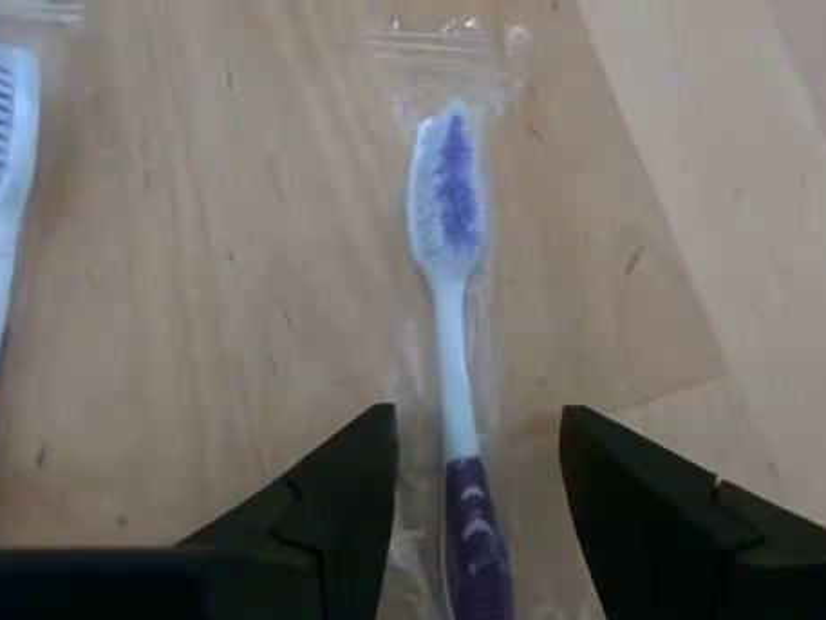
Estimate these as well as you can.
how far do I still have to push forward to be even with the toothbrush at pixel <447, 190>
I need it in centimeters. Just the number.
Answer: 2.3
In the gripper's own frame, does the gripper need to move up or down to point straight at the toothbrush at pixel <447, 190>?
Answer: up
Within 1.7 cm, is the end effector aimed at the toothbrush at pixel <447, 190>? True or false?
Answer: false
